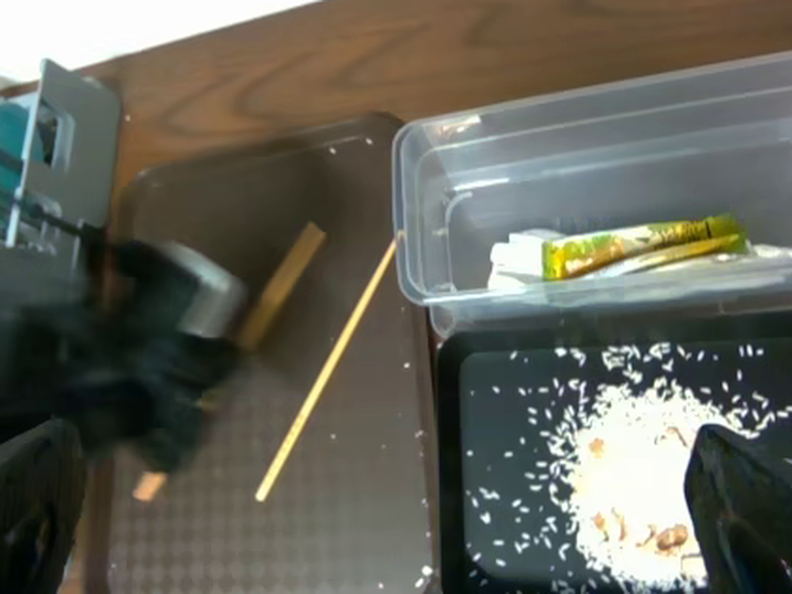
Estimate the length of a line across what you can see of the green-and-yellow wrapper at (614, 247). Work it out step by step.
Actual span ≈ 12.9 cm
Endpoints: (544, 262), (738, 223)
Span in the image = √((738 − 544)² + (262 − 223)²) = 198 px
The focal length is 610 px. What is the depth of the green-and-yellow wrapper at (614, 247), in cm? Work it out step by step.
Depth = focal length × actual span ÷ span in the image = 610 × 12.9 ÷ 198 = 39.7 cm
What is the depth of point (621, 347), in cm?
43.2
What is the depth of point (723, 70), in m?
0.383
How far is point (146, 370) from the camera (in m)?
0.345
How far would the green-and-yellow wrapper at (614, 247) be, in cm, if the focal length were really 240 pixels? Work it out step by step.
Depth = focal length × actual span ÷ span in the image = 240 × 12.9 ÷ 198 = 15.6 cm
